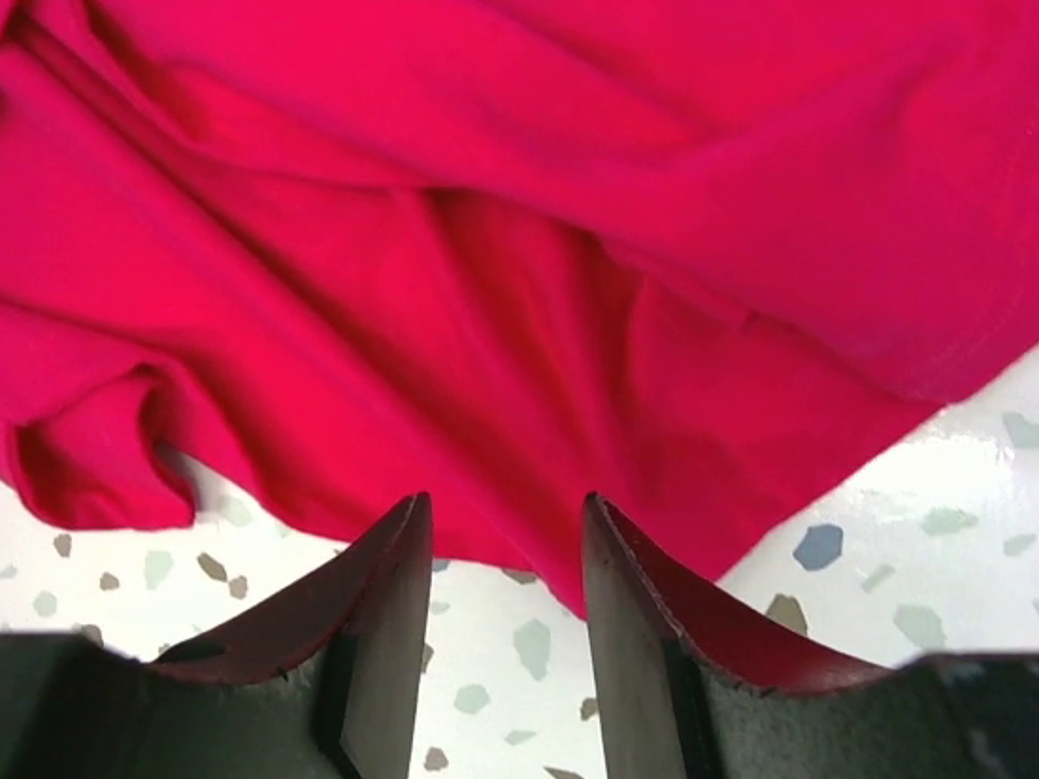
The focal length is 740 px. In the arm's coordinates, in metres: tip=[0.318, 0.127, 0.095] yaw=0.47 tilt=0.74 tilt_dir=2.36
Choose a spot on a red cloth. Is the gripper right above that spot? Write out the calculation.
Red cloth: pixel (510, 238)
Going straight down, the gripper lands at: (582, 437)
Gap right in the image ~ -0.022 m
Gap up in the image ~ 0.059 m
Image right, in the arm's axes = (cos(yaw), sin(yaw)) = (cos(0.47), sin(0.47)) = (0.892, 0.453)
Image up, in the arm's axes = (-sin(yaw), cos(yaw)) = (-0.453, 0.892)
Move = gap right * image right + gap up * image up = -0.022 * (0.892, 0.453) + 0.059 * (-0.453, 0.892) = (-0.046, 0.043) m
New position = tip + move = (0.318, 0.127) + (-0.046, 0.043) = (0.272, 0.170) m
Length of the move = sqrt((-0.046)**2 + 0.043**2) = 0.063 m
Lined up (within 0.02 m)? 0.063 >= 0.02, so no
